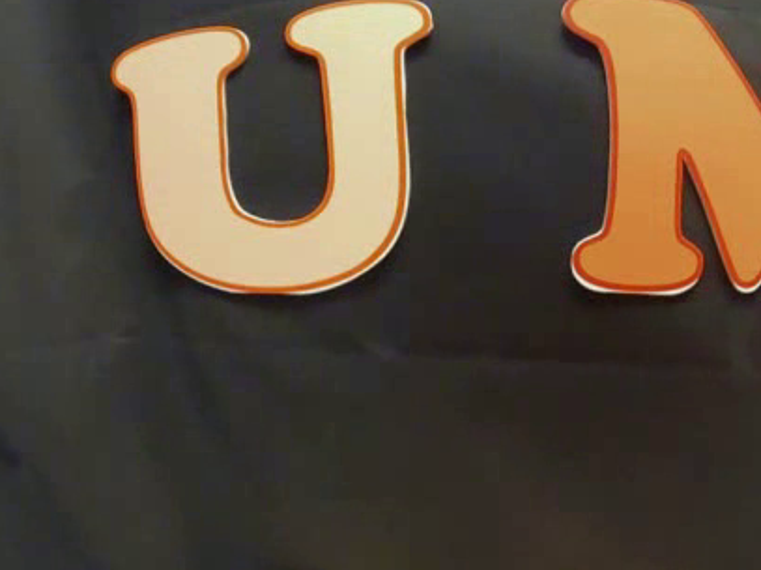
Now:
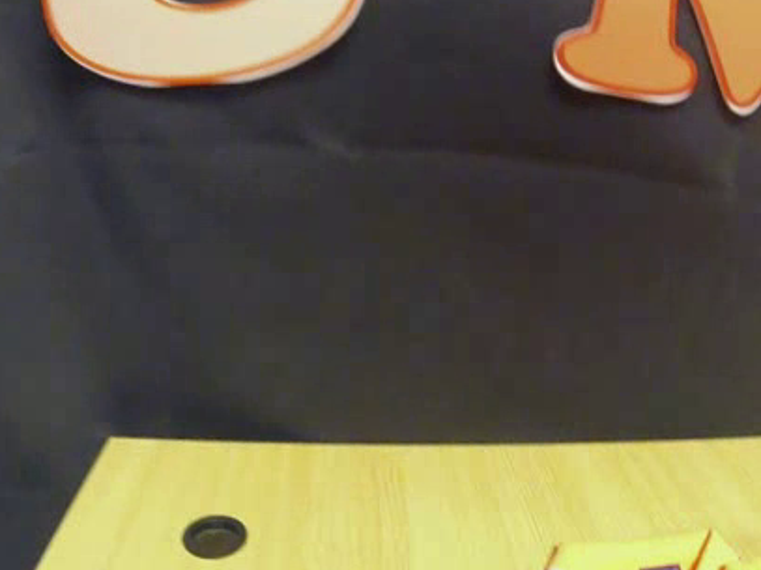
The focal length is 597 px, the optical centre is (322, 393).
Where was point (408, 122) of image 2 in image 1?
[449, 329]
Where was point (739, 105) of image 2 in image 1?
[745, 285]
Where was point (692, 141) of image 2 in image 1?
[703, 324]
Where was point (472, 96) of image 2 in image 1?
[503, 304]
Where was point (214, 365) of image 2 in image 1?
[286, 530]
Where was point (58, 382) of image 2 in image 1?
[151, 538]
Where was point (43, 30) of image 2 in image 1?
[141, 230]
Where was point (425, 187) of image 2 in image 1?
[466, 385]
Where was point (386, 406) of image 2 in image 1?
[436, 569]
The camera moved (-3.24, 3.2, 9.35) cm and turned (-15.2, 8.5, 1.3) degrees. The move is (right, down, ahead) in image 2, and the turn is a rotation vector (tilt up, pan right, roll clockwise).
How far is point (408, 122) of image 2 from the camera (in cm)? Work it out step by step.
Same point in image 1: (449, 329)
Lens distortion: too large to triangulate
Depth ≈ 42.9 cm
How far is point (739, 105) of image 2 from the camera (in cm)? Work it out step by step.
Same point in image 1: (745, 285)
Lens distortion: too large to triangulate
Depth ≈ 35.2 cm
